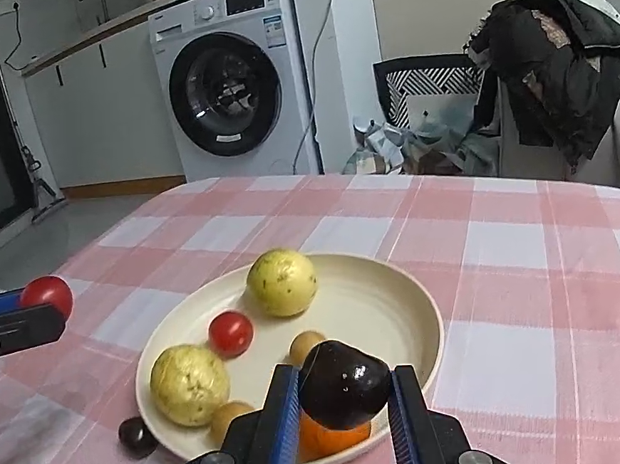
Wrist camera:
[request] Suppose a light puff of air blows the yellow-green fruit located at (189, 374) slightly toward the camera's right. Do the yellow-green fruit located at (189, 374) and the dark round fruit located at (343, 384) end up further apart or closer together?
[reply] closer together
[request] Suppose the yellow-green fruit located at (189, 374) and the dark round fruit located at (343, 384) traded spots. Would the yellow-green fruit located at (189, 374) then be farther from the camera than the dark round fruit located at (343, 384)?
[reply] no
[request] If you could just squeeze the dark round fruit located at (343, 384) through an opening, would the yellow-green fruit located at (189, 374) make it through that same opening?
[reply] no
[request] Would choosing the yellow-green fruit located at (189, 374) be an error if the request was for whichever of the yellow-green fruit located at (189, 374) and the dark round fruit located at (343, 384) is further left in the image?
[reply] no
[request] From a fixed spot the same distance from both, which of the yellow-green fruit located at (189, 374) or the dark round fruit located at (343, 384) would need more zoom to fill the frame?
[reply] the dark round fruit
